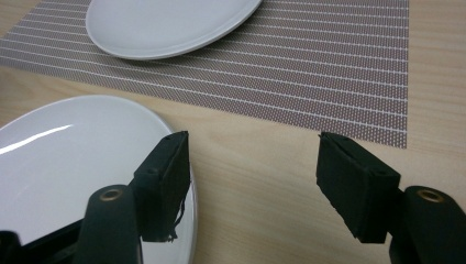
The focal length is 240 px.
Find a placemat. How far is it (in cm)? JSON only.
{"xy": [306, 69], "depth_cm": 19.7}
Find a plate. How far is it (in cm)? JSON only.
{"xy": [141, 30], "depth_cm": 25.4}
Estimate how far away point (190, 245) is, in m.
0.127
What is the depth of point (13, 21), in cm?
31.9
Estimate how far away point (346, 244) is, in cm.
13.3
